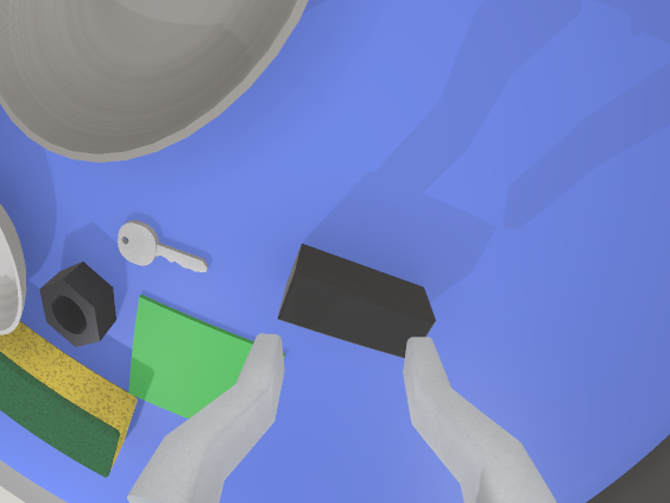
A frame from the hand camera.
<question>What depth would a depth sensor at the camera report for the sponge @ (57, 397) (centimeters)?</question>
<answer>17.4 centimeters</answer>
<question>I'd like the distance from the camera to the block @ (354, 302). (Unit: centimeters)</question>
<answer>14.4 centimeters</answer>
<question>Give me the range from the camera to the tile @ (182, 359). (Unit: centimeters)</question>
<answer>19.5 centimeters</answer>
<question>The surface at (17, 20) further away than the surface at (103, 432)? True or false?</question>
<answer>False</answer>
<question>Work out how far the key @ (151, 247) is from the camera's viewpoint. (Unit: centimeters)</question>
<answer>16.5 centimeters</answer>
<question>How far away does the nut @ (87, 297) sit from the point where this was shot (centimeters)?</question>
<answer>16.0 centimeters</answer>
<question>Please compare the surface at (400, 125) and the surface at (130, 287) and say which is nearer to the camera.</question>
<answer>The surface at (400, 125)</answer>
<question>how far is it the tile @ (182, 359) to the surface at (644, 148)
(Unit: centimeters)</question>
<answer>27.2 centimeters</answer>
